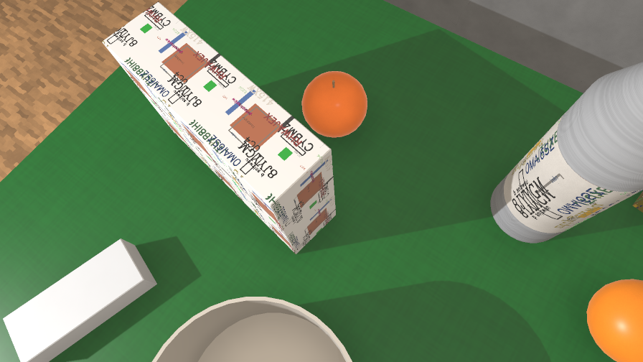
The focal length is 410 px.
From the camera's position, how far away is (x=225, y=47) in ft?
1.78

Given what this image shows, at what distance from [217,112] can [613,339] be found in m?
0.37

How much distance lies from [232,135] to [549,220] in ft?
0.93

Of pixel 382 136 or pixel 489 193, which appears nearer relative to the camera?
pixel 489 193

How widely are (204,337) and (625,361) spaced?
363mm

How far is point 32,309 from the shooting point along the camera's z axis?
0.39 meters

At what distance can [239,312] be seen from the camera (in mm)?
367

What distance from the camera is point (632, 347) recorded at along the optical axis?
32.9cm

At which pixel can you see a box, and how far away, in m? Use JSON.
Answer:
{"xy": [79, 302], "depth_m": 0.393}

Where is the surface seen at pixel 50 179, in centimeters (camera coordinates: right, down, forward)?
(-32.1, -0.2, 48.1)

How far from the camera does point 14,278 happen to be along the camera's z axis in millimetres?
438

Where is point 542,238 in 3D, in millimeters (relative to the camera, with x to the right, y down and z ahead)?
(219, 57, 403)

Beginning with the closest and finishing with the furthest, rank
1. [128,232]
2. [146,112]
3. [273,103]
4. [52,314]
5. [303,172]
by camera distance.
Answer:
[303,172]
[273,103]
[52,314]
[128,232]
[146,112]

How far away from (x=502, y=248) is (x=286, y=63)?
0.34m

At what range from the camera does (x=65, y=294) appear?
0.40 metres

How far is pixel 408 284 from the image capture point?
16.26 inches

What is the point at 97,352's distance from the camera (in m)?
0.41

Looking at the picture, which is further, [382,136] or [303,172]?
[382,136]
